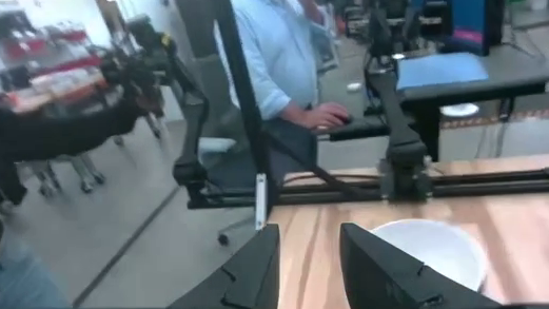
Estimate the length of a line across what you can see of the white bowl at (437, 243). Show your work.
Real size: about 12.4 cm
Edge pixels: (398, 220), (486, 272)
Apparent size = sqrt((486 - 398)^2 + (272 - 220)^2) = 102 px
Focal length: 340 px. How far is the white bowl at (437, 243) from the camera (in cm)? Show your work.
Depth = focal length * real size / apparent size = 340 * 12.4 / 102 = 41.3 cm
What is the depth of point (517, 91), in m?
1.051
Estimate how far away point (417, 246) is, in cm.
46.4
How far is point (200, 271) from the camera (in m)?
2.028
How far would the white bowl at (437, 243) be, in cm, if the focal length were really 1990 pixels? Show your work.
Depth = focal length * real size / apparent size = 1990 * 12.4 / 102 = 241.9 cm
